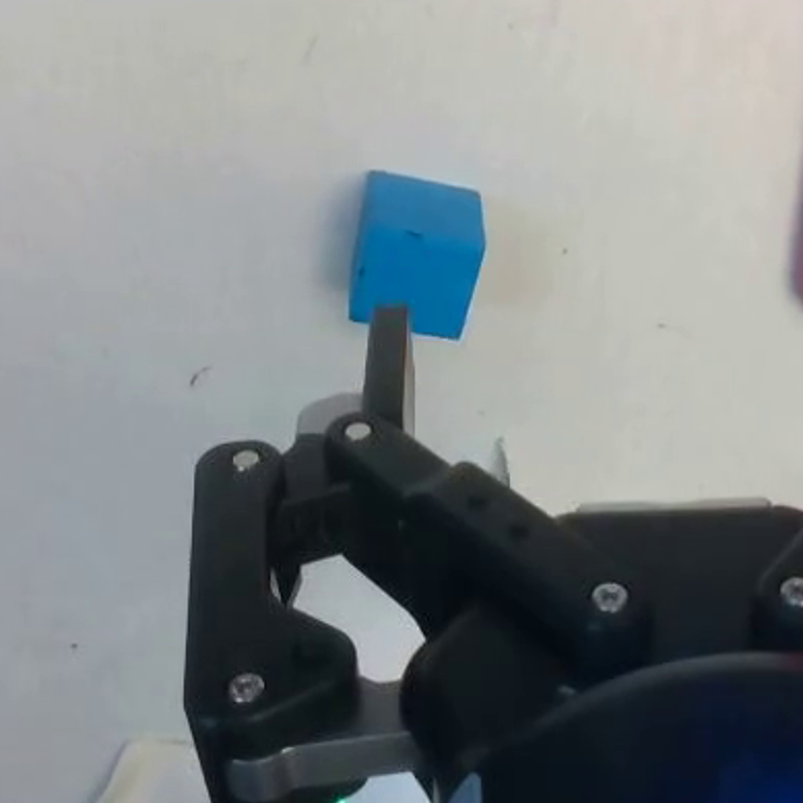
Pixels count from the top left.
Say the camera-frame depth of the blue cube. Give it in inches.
Roughly 20 in from the viewpoint.
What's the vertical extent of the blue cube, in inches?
It stands 2 in high.
